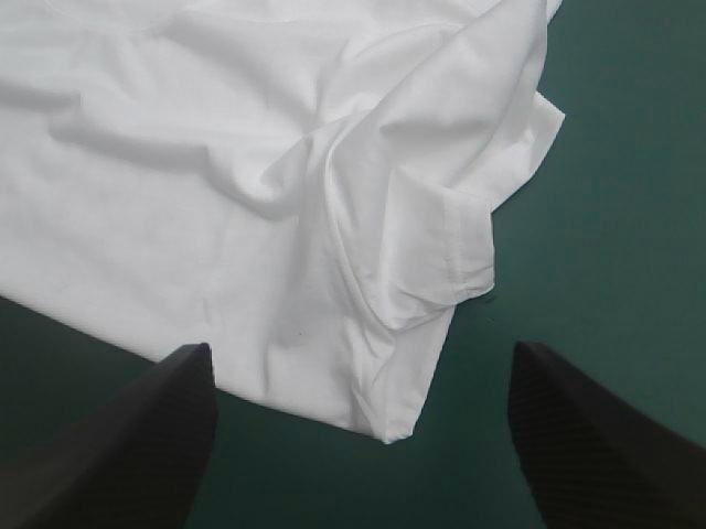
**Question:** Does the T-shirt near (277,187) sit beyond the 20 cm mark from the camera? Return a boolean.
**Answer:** true

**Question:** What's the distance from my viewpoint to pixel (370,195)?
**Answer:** 26.8 cm

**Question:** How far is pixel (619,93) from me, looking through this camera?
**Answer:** 29.8 cm

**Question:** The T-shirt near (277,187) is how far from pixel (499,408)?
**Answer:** 17.1 cm

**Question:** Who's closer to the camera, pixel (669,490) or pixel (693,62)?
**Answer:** pixel (669,490)

